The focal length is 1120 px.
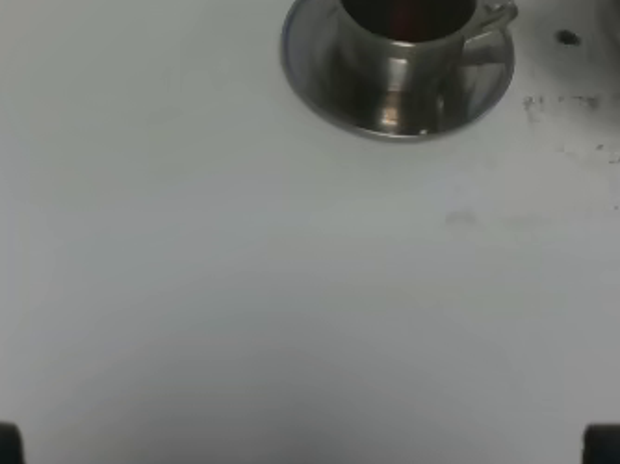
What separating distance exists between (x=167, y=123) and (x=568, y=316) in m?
0.163

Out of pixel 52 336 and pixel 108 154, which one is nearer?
pixel 52 336

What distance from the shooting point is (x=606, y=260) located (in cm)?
40.5

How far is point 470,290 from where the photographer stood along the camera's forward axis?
1.297ft

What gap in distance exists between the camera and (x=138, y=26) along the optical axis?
451 mm

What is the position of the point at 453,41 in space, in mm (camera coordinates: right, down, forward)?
(51, -68, 402)

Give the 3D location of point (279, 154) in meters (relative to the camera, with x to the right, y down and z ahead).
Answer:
(-0.011, -0.029, 0.422)

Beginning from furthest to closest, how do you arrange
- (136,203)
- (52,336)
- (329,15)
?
(329,15) → (136,203) → (52,336)

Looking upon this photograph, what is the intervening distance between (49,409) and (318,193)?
123 mm

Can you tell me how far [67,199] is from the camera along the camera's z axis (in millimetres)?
405

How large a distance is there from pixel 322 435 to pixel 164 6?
0.637 feet

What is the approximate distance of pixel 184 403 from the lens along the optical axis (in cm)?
36.6

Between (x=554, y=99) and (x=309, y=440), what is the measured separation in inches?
6.81

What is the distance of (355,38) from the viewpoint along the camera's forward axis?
411 millimetres

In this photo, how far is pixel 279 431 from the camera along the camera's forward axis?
0.363 m

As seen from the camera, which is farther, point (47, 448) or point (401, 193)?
point (401, 193)

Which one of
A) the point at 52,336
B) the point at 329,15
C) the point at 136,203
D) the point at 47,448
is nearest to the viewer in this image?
the point at 47,448

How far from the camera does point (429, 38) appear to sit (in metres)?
0.433

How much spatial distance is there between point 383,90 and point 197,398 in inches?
5.41

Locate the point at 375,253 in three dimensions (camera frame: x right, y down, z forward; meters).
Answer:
(0.023, 0.008, 0.401)

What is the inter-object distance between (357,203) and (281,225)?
30 millimetres

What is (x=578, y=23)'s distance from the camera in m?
0.465

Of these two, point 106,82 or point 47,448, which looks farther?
point 106,82
